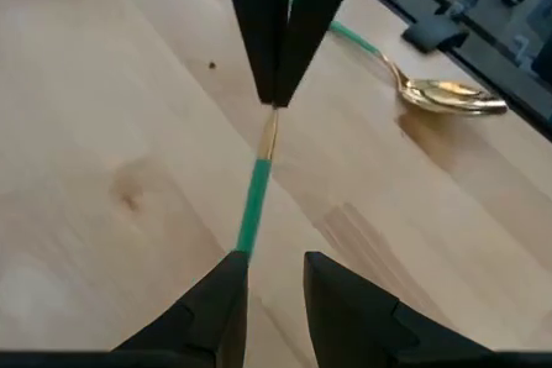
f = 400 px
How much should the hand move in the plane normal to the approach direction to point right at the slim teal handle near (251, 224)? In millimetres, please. You'd move 8 mm to the left and 22 mm down.
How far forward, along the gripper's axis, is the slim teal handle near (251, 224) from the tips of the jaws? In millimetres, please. Still 81 mm.
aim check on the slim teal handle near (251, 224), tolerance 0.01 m no
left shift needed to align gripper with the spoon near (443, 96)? no
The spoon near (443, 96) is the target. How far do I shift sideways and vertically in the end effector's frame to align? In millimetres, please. The alignment correction needed for the spoon near (443, 96) in the gripper frame is 112 mm to the right and 30 mm up.
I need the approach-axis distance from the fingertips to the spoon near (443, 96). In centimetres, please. Roughly 15.6 cm.
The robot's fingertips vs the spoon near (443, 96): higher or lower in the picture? The robot's fingertips are lower in the picture.
